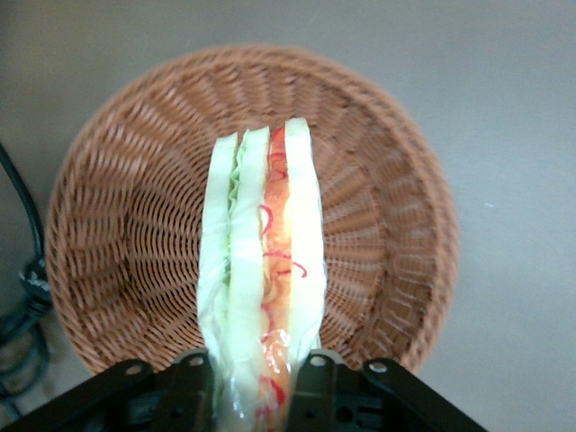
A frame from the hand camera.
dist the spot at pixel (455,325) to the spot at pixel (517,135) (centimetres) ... 17.1
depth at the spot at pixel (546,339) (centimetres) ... 31.1
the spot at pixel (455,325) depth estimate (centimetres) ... 30.9
